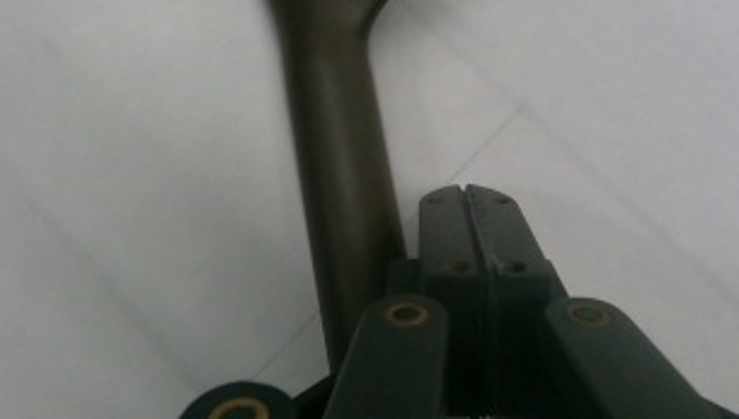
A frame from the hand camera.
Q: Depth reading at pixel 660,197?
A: 4.3 in
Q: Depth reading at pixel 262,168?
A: 4.8 in
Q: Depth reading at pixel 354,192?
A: 3.6 in
